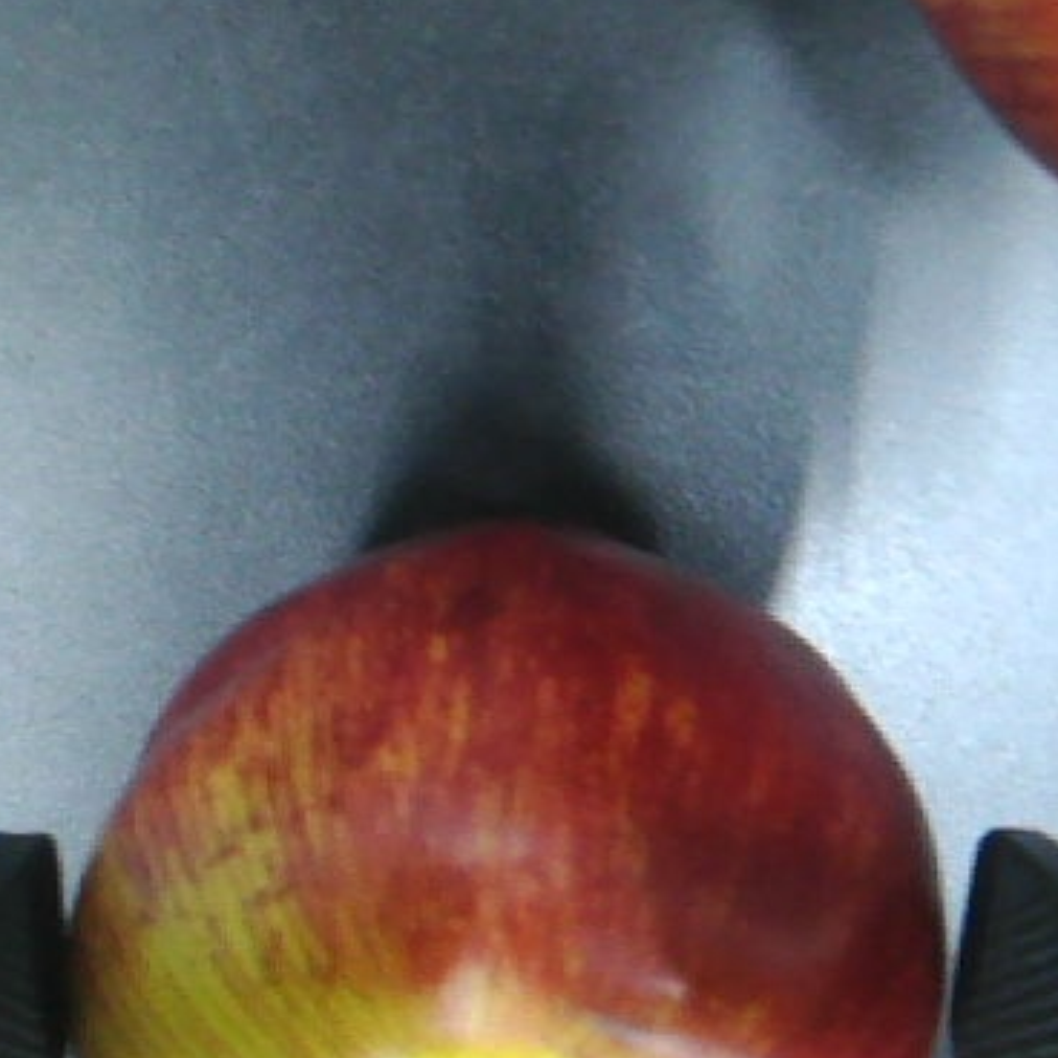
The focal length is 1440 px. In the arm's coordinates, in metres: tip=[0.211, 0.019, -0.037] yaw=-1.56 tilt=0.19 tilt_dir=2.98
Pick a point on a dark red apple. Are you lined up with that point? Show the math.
Dark red apple: at (507, 912)
Going straight down, the gripper lands at: (521, 949)
Offset right in the image ≈ -0.002 m
Offset up in the image ≈ 0.021 m
Image right, in the arm's axes = (cos(yaw), sin(yaw)) = (cos(-1.56), sin(-1.56)) = (0.011, -1.000)
Image up, in the arm's axes = (-sin(yaw), cos(yaw)) = (1.000, 0.011)
Move = offset right × image right + offset up × image up = -0.002 × (0.011, -1.000) + 0.021 × (1.000, 0.011) = (0.021, 0.002) m
New position = tip + move = (0.211, 0.019) + (0.021, 0.002) = (0.232, 0.021) m
Distance to move = √(0.021² + 0.002²) = 0.021 m
Lined up (within 0.02 m)? 0.021 ≥ 0.02, so no
